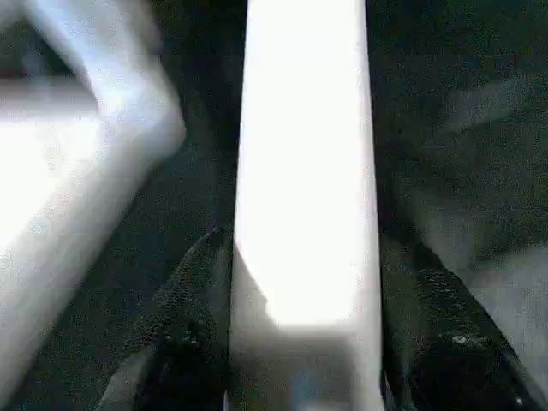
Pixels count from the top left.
Question: Estimate the true distance between the loose leg at <304, 163> and the spot at pixel <319, 58>. (Unit: m) Answer in JSON.
Answer: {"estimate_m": 0.035}

Question: Range to the spot at pixel <260, 190> in m? Answer in JSON.
Answer: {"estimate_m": 0.092}

Question: How far away from the viewer does the spot at pixel <353, 152> sit in m? Answer in JSON.
Answer: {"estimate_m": 0.092}

Question: Work out how far the spot at pixel <332, 287> is from the spot at pixel <353, 152>. (Unit: m) Answer in JSON.
Answer: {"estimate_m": 0.037}

Question: In this picture, how far from the camera is the loose leg at <304, 163> in m? Answer in JSON.
Answer: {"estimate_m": 0.093}

Question: How much distance separates the camera from the spot at pixel <430, 279> in m? Answer in JSON.
Answer: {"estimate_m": 0.074}

Question: What distance is the spot at pixel <280, 153> from the camera at in m? Answer in JSON.
Answer: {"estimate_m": 0.094}

